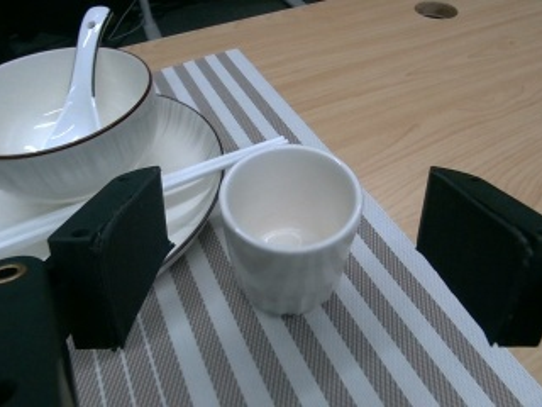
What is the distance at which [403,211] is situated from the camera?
24.3cm

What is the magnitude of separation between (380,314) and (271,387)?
0.224 feet

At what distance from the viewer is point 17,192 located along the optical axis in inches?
7.58

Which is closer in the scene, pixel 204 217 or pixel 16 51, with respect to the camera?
pixel 204 217

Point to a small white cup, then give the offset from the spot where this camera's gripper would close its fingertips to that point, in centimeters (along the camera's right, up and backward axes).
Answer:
[290, 224], offset (0.7, -1.7, -11.4)

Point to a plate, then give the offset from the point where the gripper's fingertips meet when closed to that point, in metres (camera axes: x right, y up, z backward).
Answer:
(192, 148), offset (-0.061, 0.035, -0.156)

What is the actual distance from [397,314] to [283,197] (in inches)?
3.47

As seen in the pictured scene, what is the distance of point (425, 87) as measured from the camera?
33.6cm

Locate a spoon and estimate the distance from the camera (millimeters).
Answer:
(80, 72), 239 millimeters

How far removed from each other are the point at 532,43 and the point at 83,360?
1.600 feet

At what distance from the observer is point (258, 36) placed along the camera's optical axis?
0.405m

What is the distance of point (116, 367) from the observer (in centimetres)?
18.4

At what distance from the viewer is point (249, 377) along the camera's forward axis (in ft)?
0.588

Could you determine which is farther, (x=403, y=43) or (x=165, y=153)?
(x=403, y=43)

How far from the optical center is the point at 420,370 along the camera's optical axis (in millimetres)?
178

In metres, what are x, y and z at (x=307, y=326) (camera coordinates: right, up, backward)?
(0.019, -0.065, -0.194)

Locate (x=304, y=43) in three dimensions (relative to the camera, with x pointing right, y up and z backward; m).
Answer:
(0.035, 0.171, -0.392)

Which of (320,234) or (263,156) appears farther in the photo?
(320,234)

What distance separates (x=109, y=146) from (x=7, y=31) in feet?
6.592

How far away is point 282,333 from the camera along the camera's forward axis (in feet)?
0.631
